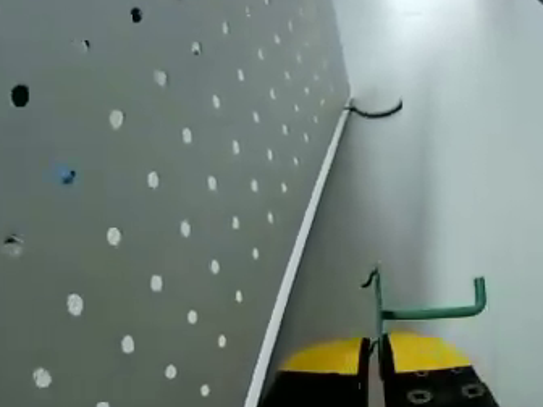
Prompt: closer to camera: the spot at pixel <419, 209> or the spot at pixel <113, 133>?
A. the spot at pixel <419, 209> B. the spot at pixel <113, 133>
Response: B

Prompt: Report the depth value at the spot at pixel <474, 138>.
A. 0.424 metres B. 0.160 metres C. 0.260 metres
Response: C

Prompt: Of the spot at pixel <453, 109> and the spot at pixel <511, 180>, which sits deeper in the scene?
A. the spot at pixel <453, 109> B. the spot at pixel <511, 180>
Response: A

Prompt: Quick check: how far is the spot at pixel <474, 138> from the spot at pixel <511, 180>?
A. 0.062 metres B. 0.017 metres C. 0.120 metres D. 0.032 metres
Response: A

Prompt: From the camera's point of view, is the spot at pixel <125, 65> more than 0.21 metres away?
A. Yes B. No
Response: B

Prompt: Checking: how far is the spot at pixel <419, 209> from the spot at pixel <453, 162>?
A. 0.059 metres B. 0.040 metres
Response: A

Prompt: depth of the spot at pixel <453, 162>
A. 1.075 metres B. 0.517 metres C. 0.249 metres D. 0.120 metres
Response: C

